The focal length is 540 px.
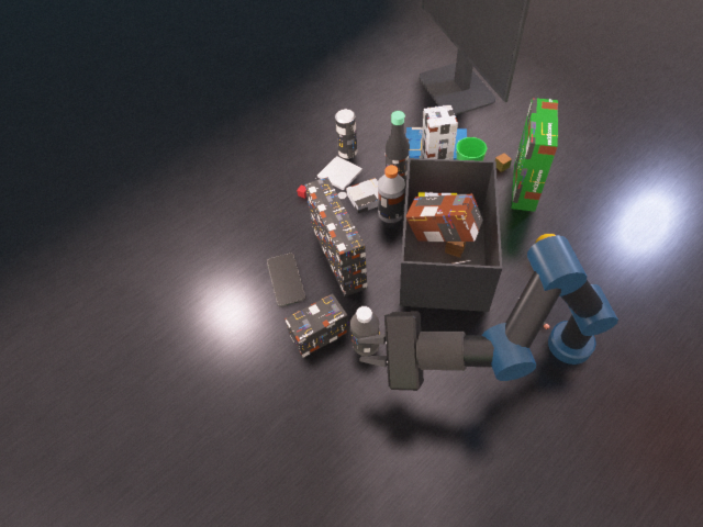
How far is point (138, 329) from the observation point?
1.223m

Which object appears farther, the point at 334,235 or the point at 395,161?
the point at 395,161

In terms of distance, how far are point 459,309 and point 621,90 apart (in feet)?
3.057

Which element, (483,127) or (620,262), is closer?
(620,262)

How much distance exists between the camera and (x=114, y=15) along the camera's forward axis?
2.009 metres

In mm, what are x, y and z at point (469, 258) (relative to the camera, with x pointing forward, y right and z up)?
(1284, 282, 12)

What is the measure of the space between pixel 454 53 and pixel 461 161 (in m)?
0.698

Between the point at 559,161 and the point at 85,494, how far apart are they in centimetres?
135.8

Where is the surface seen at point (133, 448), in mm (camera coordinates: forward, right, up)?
(1067, -433, -368)

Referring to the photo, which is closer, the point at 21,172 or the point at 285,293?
the point at 285,293

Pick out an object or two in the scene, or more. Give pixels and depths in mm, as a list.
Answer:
- box (445,217): 1101 mm
- bottle (365,328): 1073 mm

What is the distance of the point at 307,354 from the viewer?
1.159 metres

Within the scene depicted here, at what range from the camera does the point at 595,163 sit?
144.5 centimetres

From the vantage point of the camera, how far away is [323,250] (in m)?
1.315

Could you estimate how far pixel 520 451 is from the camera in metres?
1.024

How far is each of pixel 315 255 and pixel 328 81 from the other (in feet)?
2.241

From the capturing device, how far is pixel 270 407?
110.0 centimetres

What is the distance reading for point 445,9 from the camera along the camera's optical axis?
60.85 inches
